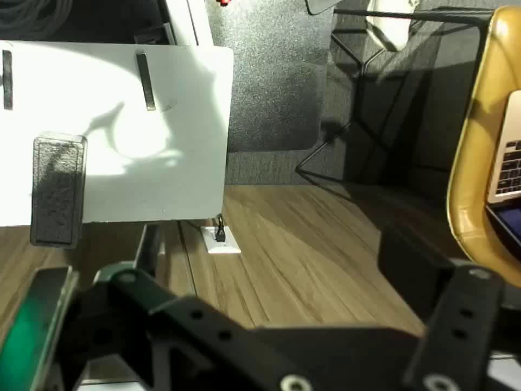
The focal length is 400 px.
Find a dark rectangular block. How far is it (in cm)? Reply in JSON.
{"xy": [58, 190], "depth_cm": 42.6}
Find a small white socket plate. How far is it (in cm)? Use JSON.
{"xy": [229, 247], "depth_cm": 97.5}
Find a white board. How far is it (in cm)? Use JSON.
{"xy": [181, 190], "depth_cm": 46.2}
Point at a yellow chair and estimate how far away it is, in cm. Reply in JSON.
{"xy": [469, 178], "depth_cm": 71.5}
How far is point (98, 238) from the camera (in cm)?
101.8
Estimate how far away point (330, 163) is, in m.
1.394
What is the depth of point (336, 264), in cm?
91.9
